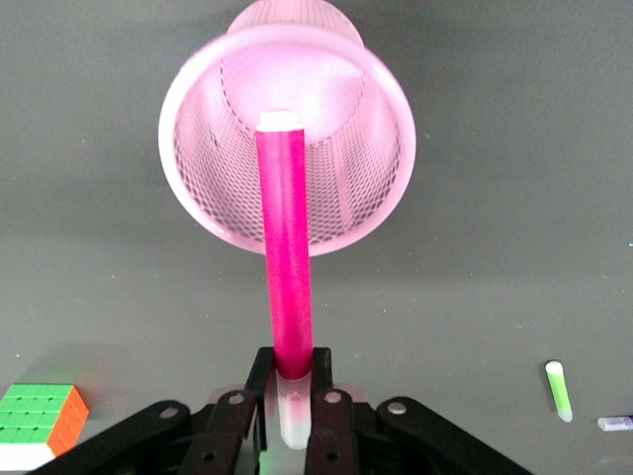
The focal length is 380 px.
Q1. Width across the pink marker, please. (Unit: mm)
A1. 14mm

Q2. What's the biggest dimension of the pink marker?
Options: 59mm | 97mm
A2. 97mm

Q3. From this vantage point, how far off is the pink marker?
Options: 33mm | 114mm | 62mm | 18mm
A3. 114mm

